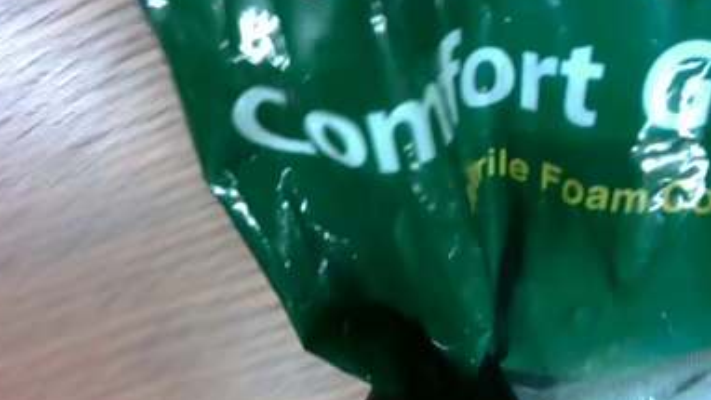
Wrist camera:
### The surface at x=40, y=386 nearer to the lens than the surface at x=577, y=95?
no

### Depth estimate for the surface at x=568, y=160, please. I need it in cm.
around 7.5 centimeters

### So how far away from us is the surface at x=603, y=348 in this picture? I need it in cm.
around 8.5 centimeters

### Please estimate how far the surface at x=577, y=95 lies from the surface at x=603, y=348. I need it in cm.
around 3.8 centimeters

